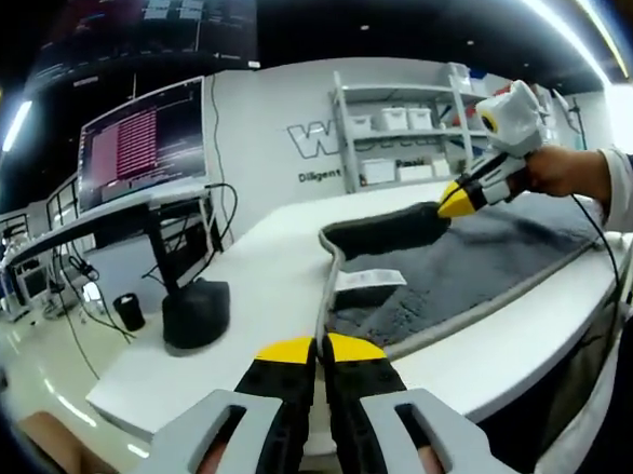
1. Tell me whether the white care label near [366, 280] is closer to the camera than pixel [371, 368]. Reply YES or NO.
NO.
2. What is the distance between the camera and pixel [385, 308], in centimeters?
14.4
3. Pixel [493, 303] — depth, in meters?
0.119
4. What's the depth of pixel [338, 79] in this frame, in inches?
77.3
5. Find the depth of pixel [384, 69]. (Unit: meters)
2.513
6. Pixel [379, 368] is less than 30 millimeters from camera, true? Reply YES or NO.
NO.
